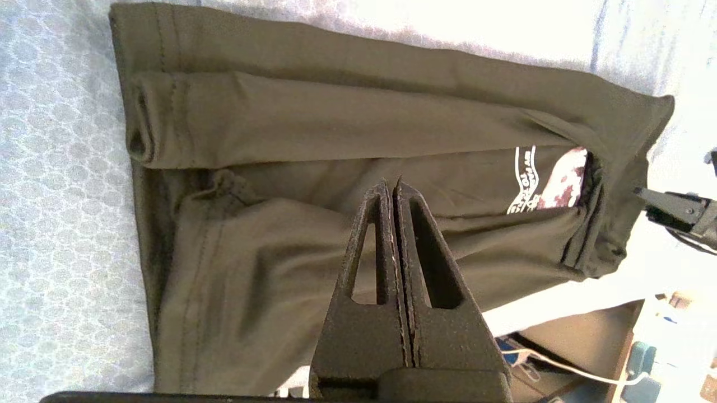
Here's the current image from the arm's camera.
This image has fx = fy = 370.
By my estimate, the spot at 156,99 is 14.4 cm from the camera.
The z-distance from the camera to the spot at 672,375 is 102.4 cm.
Between the spot at 585,94 and the spot at 220,312, the greater distance from the camera belongs to the spot at 585,94.
The real-world distance between the spot at 595,234 and the spot at 220,312 is approximately 40.3 cm.
The estimated depth of the spot at 595,234 from the camera is 40.5 cm.
The distance between the lens and the spot at 97,108 is 15.0 cm.
The segment joining the spot at 468,173 and the spot at 156,99 has a length of 20.4 cm.
The distance from the camera to the spot at 468,173 comes out to 26.8 cm.
